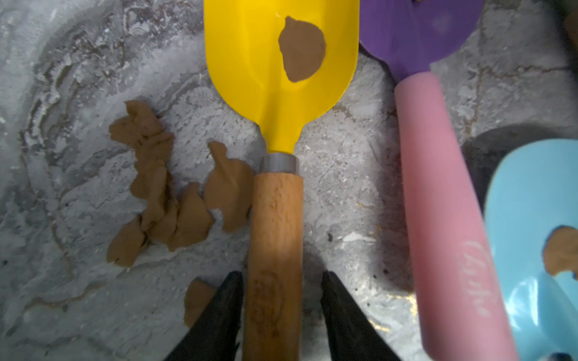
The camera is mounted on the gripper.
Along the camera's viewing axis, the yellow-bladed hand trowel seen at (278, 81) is 0.10 m out.
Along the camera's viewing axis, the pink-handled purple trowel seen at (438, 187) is 0.08 m out.
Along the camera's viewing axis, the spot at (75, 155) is 0.11 m out.
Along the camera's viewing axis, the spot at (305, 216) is 0.10 m out.
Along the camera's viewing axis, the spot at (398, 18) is 0.10 m out.
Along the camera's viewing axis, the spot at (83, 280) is 0.10 m out.
